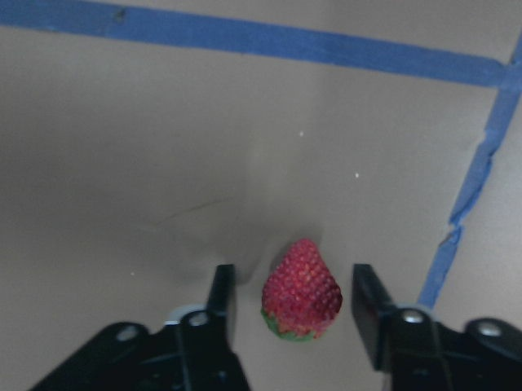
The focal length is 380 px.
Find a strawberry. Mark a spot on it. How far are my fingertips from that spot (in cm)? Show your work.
Where the fingertips would meet: pixel (294, 286), depth ≈ 15.9 cm
Strawberry: pixel (302, 292), depth ≈ 14.2 cm
Ahead = object depth − fingertip depth = 14.2 − 15.9 = -1.7 cm
Right of the fingertips ≈ 0.1 cm
Down from the fingertips ≈ -0.2 cm
Distance = √(ahead² + right² + down²) = √((-1.7)² + 0.1² + (-0.2)²) = 1.7 cm
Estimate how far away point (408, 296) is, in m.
0.179
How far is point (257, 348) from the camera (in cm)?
18.2
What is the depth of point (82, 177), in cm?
13.5
